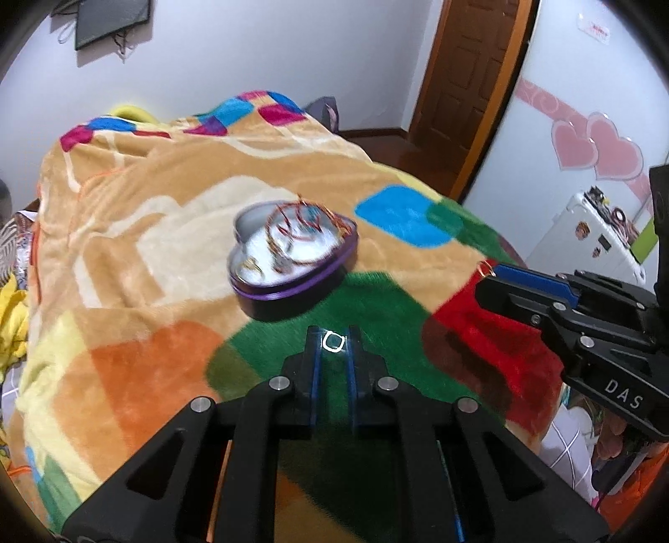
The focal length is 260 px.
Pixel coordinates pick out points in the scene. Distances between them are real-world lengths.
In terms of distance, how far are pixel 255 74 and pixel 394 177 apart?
4.352 feet

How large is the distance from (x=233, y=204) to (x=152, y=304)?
0.444ft

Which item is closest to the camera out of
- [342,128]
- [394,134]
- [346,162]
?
[346,162]

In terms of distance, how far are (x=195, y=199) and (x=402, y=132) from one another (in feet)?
7.366

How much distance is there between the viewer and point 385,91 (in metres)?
1.622

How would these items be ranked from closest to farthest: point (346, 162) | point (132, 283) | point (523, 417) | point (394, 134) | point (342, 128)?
point (523, 417) < point (132, 283) < point (346, 162) < point (342, 128) < point (394, 134)

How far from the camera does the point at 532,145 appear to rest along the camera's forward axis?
2.402 ft

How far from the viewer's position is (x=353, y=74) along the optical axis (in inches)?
54.26

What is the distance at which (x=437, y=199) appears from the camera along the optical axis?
0.307m

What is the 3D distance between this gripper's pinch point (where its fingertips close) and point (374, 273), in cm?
7.7

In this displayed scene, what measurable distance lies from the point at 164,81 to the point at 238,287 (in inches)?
54.77

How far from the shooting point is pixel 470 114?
1.383 meters

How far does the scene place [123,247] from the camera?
0.617 ft

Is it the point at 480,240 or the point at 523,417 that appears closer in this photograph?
the point at 523,417

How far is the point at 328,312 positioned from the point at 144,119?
4.631 feet

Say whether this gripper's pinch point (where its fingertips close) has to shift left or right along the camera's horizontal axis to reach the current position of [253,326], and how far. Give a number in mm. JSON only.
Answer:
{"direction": "left", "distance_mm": 56}

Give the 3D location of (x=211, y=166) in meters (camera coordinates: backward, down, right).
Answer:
(-0.269, -0.124, -0.149)

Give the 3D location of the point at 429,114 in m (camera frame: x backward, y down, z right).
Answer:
(-1.697, -1.242, 0.757)

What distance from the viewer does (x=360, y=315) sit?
0.179 metres

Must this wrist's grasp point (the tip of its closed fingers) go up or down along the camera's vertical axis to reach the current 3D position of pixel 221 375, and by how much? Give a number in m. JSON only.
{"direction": "down", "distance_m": 0.031}

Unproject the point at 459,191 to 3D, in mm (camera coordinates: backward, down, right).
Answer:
(-1127, -387, 615)

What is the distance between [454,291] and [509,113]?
1097mm

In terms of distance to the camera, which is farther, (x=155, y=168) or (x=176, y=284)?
(x=155, y=168)

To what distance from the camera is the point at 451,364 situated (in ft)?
0.520

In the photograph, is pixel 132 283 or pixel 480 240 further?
pixel 480 240

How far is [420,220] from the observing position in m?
0.260

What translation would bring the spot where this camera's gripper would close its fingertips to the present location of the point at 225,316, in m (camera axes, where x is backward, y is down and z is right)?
(-0.040, -0.001, -0.078)
